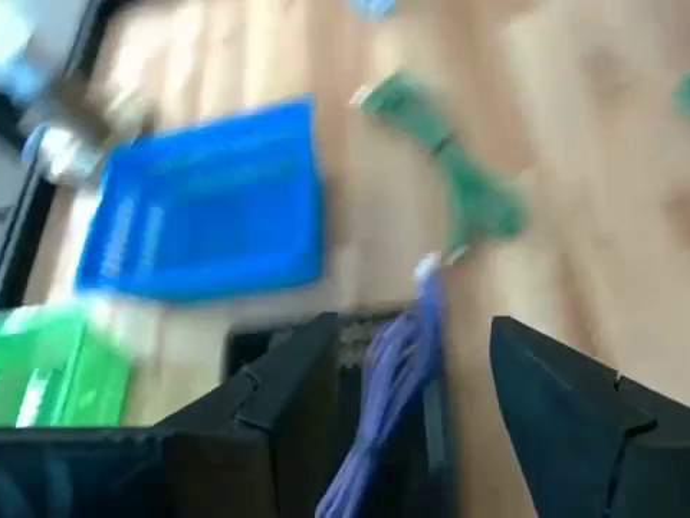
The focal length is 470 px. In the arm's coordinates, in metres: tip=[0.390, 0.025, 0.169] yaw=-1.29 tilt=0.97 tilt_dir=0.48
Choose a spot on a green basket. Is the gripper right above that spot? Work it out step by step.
Green basket: at (29, 369)
Going straight down, the gripper lands at: (482, 467)
Offset right in the picture ~ -0.302 m
Offset up in the picture ~ 0.075 m
Picture right, in the arm's axes = (cos(yaw), sin(yaw)) = (cos(-1.29), sin(-1.29)) = (0.277, -0.961)
Picture up, in the arm's axes = (-sin(yaw), cos(yaw)) = (0.961, 0.277)
Move = offset right * picture right + offset up * picture up = -0.302 * (0.277, -0.961) + 0.075 * (0.961, 0.277) = (-0.012, 0.311) m
Goal = tip + move = (0.390, 0.025) + (-0.012, 0.311) = (0.378, 0.336) m
Distance to move = sqrt((-0.012)**2 + 0.311**2) = 0.311 m
Lined up (within 0.02 m)? 0.311 >= 0.02, so no
